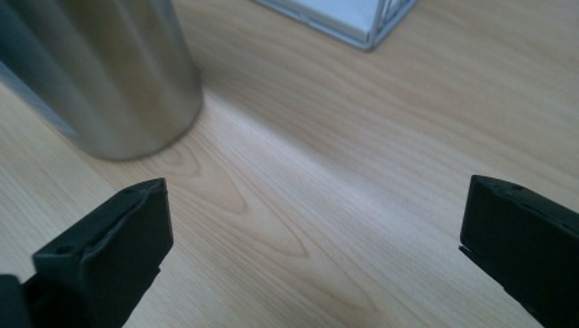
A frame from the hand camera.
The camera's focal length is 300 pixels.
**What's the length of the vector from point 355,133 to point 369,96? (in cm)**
roughly 3.3 centimetres

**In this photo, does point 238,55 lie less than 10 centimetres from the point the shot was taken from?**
No.

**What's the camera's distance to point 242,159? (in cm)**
17.5 centimetres.

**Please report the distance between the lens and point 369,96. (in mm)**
It's about 200 millimetres away.

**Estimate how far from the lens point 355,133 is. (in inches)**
Maybe 7.3 inches.

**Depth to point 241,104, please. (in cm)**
I'd say 19.6 centimetres.

